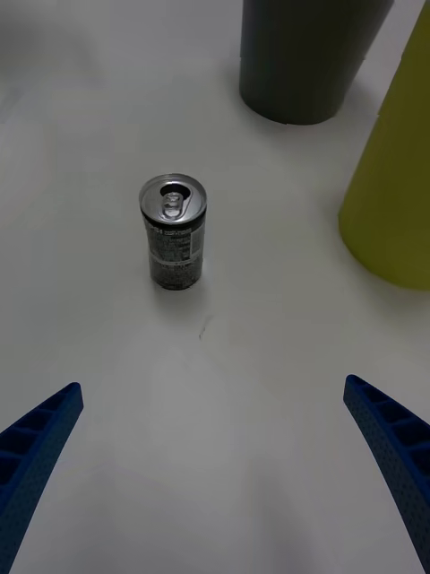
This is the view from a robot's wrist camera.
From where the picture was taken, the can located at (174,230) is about 10.4 in away.
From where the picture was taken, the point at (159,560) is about 9.3 in away.
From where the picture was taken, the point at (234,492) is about 10.3 in away.
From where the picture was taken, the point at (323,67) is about 16.6 in away.
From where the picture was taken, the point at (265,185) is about 16.9 in away.
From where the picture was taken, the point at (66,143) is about 17.0 in away.
